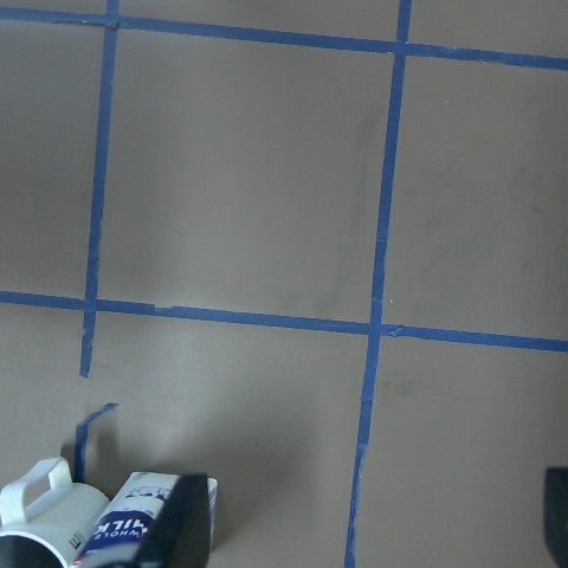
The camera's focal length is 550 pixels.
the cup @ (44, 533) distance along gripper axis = 22.0 centimeters
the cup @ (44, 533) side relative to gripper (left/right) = left
